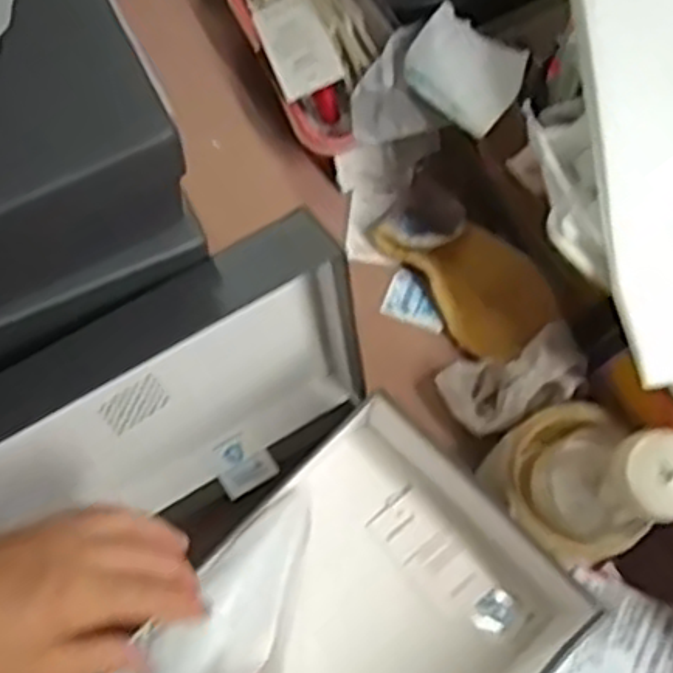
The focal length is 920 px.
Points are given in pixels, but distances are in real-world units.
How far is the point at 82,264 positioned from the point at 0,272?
0.05 metres

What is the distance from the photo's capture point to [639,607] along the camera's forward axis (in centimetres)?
60.4

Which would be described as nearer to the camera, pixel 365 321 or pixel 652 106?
pixel 652 106

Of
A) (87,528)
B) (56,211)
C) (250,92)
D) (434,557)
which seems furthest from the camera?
(250,92)

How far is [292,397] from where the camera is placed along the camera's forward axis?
639 millimetres

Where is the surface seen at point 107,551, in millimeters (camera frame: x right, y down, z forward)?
(-108, 101, 427)

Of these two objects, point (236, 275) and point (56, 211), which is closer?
point (56, 211)

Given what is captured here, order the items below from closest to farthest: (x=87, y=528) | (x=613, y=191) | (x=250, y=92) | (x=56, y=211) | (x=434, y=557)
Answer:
(x=56, y=211) < (x=87, y=528) < (x=613, y=191) < (x=434, y=557) < (x=250, y=92)

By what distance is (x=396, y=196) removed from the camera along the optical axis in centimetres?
67.7

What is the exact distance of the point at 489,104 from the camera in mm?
577

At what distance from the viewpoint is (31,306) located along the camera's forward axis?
441 millimetres

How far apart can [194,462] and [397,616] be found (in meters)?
0.16

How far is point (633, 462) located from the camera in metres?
0.45

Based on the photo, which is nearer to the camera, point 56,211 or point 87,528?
point 56,211

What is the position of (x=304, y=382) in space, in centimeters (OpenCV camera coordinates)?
(-2.4, 3.1, 63.6)

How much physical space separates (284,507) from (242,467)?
0.07 meters

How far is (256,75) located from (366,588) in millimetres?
373

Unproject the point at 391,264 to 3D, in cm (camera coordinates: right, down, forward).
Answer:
(3.7, -5.1, 66.1)

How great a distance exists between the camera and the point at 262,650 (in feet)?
1.75

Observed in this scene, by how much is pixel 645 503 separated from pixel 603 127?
0.19 metres

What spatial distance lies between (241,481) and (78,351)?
0.18 meters

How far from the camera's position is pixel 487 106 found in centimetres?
57.7

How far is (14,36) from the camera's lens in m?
0.38
